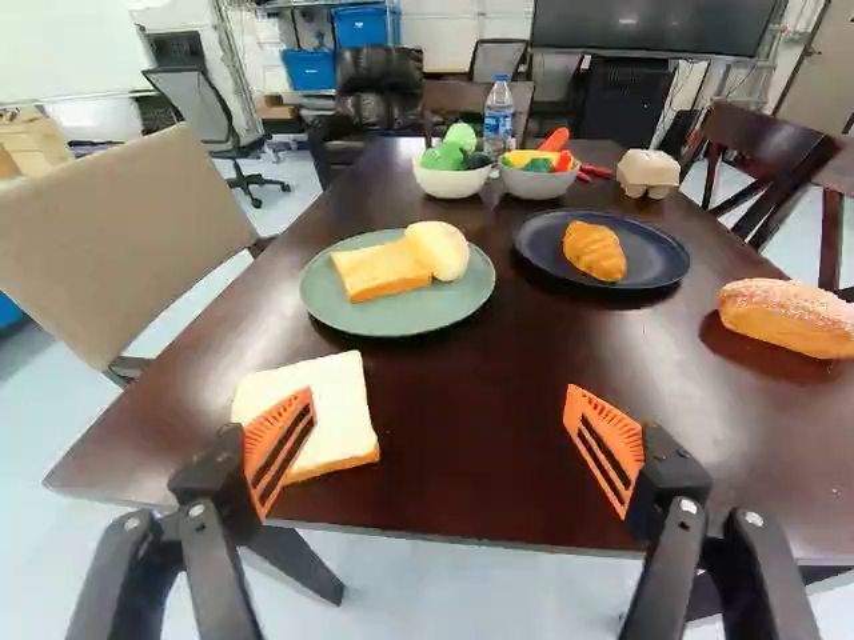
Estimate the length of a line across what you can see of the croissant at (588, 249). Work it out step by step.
Actual size ≈ 9.0 cm
Opposite edges: (561, 244), (624, 257)
Size in the image = √((624 − 561)² + (257 − 244)²) = 64 px
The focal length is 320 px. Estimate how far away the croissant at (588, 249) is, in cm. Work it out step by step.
Depth = focal length × actual size / size in the image = 320 × 9.0 / 64 = 45.0 cm
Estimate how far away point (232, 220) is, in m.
0.76
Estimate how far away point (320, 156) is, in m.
2.42
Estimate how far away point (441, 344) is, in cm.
35.3
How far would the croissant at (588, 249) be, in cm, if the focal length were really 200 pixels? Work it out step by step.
Depth = focal length × actual size / size in the image = 200 × 9.0 / 64 = 28.1 cm
